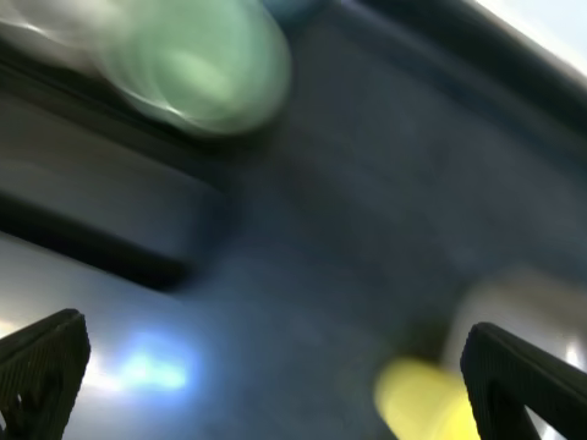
closer to camera (the surface at (536, 366) vs the blurred green cup near (198, 67)) - The surface at (536, 366).
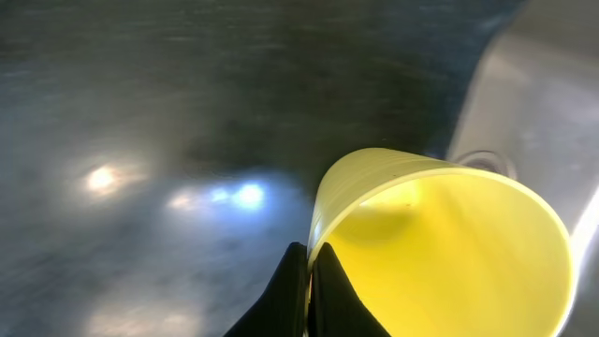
closer to camera (the yellow cup near (440, 244) vs the surface at (547, 183)) - The yellow cup near (440, 244).
